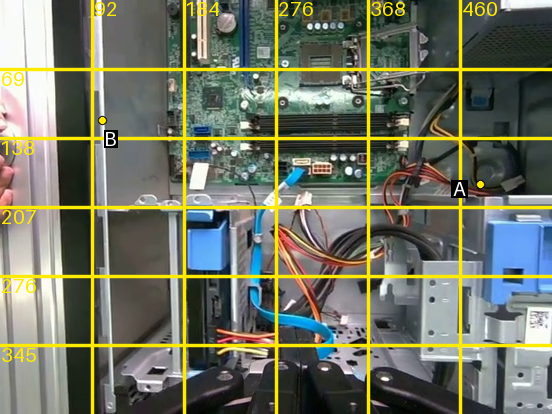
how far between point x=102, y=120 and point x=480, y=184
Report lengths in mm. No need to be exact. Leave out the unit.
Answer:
335
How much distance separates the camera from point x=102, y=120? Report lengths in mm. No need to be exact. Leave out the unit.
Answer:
206
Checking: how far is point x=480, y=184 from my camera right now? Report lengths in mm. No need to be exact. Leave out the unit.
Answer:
336
